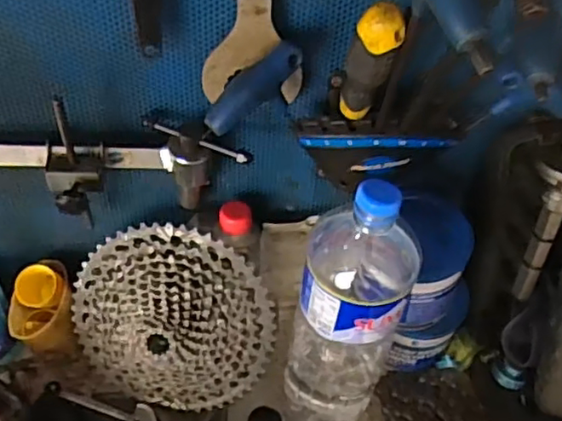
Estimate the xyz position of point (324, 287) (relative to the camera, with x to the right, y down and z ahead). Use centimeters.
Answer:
(3.2, 5.8, 46.8)

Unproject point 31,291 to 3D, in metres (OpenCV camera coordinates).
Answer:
(-0.244, 0.079, 0.611)

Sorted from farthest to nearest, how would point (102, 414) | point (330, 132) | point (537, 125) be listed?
point (102, 414) > point (537, 125) > point (330, 132)

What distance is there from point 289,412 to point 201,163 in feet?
0.90

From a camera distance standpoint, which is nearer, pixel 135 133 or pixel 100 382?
pixel 135 133

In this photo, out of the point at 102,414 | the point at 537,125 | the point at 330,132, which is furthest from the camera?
the point at 102,414

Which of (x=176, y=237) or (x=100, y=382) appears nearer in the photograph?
(x=176, y=237)

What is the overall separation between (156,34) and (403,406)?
44.2 cm

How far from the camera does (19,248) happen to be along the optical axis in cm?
60.9

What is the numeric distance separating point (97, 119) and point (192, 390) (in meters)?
0.28

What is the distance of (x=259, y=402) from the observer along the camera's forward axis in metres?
0.64

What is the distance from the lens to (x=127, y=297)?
23.03 inches

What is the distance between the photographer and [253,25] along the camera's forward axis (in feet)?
1.49

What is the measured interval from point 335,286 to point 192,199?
6.87 inches

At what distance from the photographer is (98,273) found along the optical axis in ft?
1.96

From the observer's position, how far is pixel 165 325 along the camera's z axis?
56.3 centimetres

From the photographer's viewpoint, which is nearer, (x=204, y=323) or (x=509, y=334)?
(x=204, y=323)

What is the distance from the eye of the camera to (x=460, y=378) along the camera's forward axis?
67.4cm

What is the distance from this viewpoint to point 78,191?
0.50m

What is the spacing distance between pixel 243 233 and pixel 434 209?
0.18 meters

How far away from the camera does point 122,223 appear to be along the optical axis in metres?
0.60

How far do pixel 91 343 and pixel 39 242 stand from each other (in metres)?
0.11

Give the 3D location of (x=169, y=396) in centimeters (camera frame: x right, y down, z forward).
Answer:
(-11.2, 18.7, 62.7)
